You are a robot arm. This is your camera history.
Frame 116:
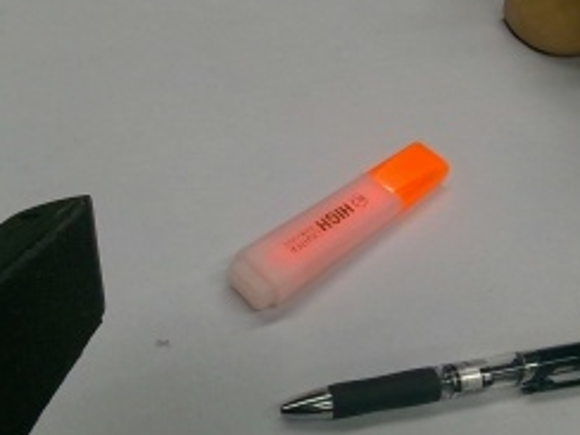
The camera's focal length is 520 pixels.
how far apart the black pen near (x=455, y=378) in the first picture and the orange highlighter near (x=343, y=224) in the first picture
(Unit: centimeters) 7.1 centimetres
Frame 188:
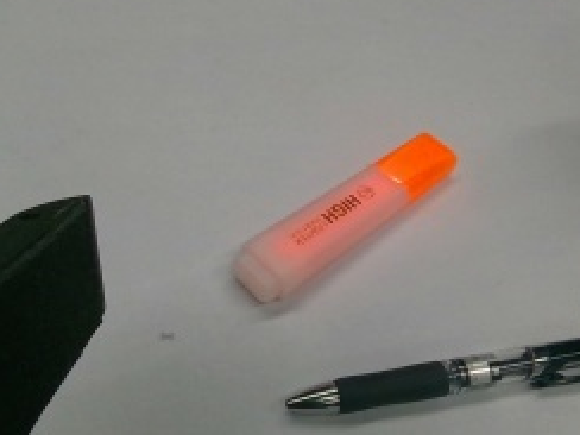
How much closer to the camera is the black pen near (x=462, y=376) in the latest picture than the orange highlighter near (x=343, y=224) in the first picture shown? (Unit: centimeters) 3.2 centimetres
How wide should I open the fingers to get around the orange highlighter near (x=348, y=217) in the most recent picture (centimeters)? 2.3 centimetres
